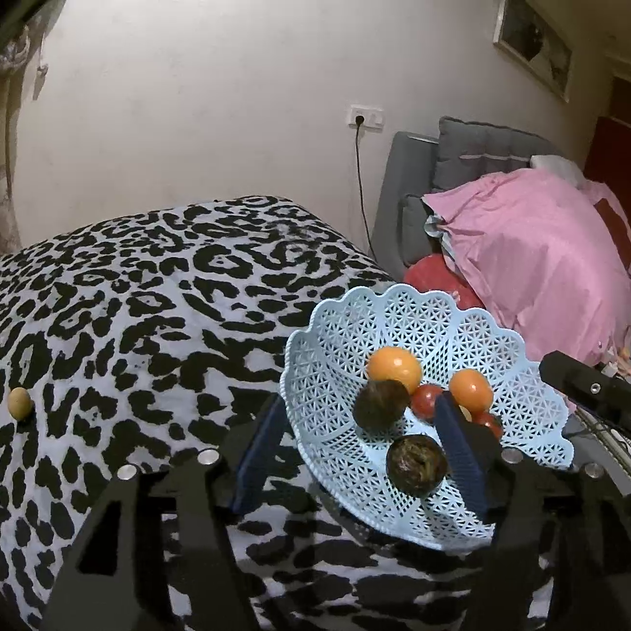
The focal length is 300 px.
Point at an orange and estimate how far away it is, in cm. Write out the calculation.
Pixel: (391, 362)
Edge pixels: (370, 357), (422, 377)
Apparent span = √((422 - 370)² + (377 - 357)²) = 56 px
Physical span ≈ 4.3 cm
Distance from the camera = focal length × physical span / apparent span = 300 × 4.3 / 56 = 23.0 cm
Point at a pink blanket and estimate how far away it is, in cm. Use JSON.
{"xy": [534, 248], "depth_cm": 85.0}
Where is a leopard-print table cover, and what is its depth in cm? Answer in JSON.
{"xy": [143, 331], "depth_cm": 22.0}
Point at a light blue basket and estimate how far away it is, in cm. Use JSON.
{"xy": [326, 356], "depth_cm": 22.3}
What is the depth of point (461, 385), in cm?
22.7
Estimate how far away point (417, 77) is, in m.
1.05
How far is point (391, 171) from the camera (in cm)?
128.7
